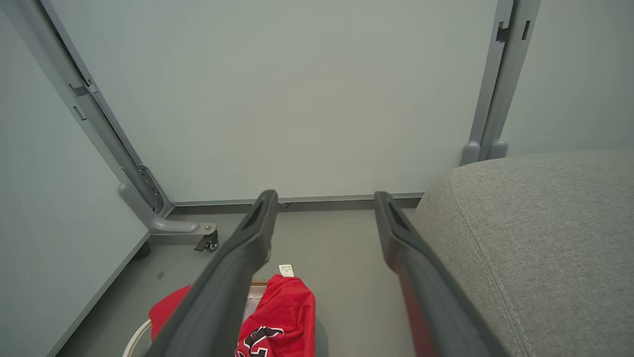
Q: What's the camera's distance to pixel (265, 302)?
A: approximately 430 mm
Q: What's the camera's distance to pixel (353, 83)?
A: approximately 550 mm
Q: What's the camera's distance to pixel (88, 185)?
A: approximately 562 mm
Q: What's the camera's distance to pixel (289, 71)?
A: approximately 548 mm
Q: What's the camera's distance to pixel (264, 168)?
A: approximately 714 mm
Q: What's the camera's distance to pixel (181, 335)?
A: approximately 55 mm
